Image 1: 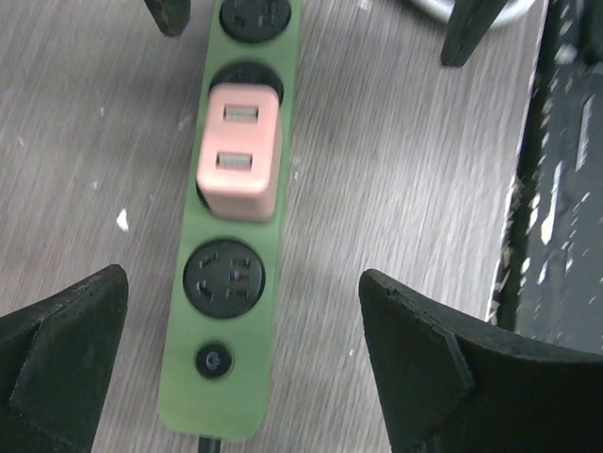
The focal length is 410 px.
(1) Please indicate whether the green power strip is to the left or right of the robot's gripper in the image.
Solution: Left
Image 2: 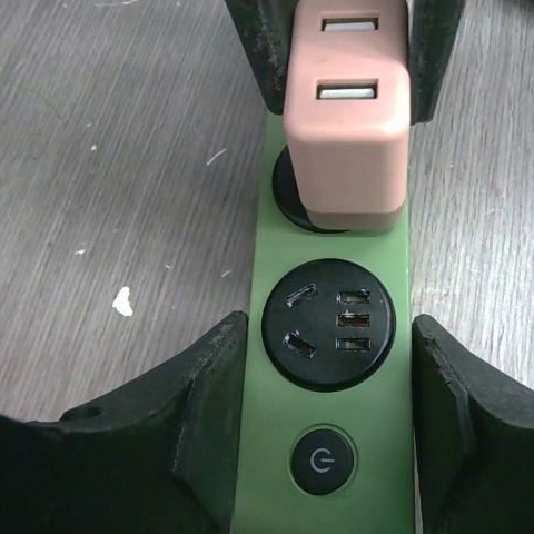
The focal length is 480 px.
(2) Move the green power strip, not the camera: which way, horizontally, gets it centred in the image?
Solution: Left
